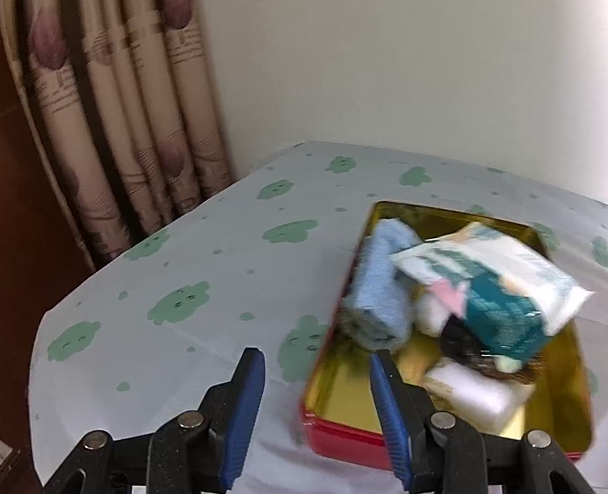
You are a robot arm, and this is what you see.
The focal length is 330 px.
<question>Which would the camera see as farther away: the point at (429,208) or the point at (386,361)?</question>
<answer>The point at (429,208)</answer>
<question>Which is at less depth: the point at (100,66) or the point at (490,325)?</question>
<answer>The point at (490,325)</answer>
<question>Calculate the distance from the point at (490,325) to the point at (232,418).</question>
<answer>15.6 centimeters</answer>
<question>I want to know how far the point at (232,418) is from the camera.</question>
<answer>7.5 centimeters</answer>
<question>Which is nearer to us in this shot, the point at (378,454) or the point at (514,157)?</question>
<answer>The point at (378,454)</answer>
